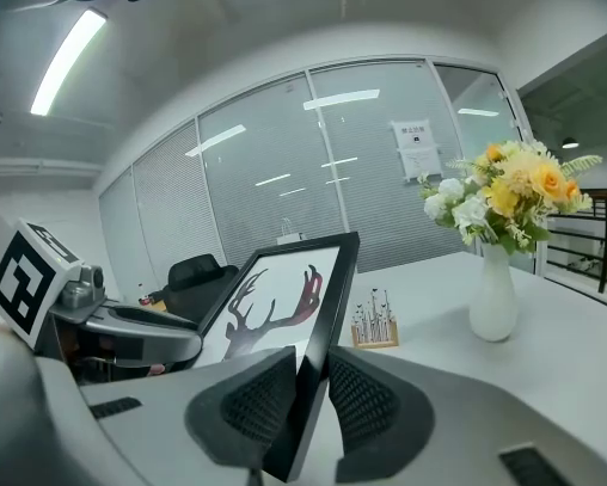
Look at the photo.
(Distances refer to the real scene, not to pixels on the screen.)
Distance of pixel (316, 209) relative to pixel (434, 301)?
around 44.2 inches
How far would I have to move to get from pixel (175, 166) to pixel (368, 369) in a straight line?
around 90.1 inches
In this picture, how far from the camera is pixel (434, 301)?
around 17.6 inches
